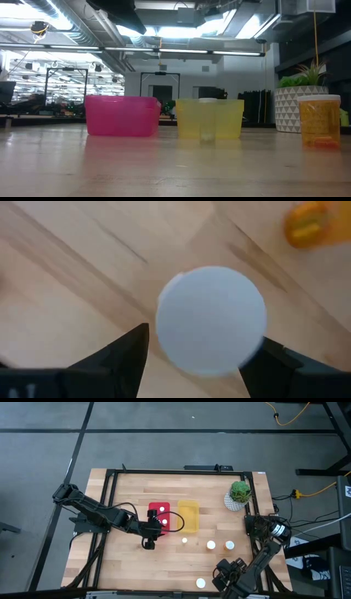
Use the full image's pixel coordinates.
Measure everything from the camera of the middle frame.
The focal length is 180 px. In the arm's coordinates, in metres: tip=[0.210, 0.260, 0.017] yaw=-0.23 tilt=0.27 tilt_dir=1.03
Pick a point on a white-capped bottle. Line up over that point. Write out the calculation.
White-capped bottle: at (211, 319)
Where the gripper would land: (192, 330)
Gap right in the picture ≈ 0.001 m
Gap up in the picture ≈ 0.015 m
Picture right, in the arm's axes = (cos(yaw), sin(yaw)) = (cos(-0.23), sin(-0.23)) = (0.974, -0.228)
Picture up, in the arm's axes = (-sin(yaw), cos(yaw)) = (0.228, 0.974)
Move = gap right * picture right + gap up * picture up = 0.001 * (0.974, -0.228) + 0.015 * (0.228, 0.974) = (0.004, 0.014) m
New position = tip + move = (0.210, 0.260) + (0.004, 0.014) = (0.214, 0.274) m
Distance to move = sqrt(0.004^2 + 0.014^2) = 0.015 m
Lined up to begin with (within 0.02 m)? 0.015 < 0.02, so yes
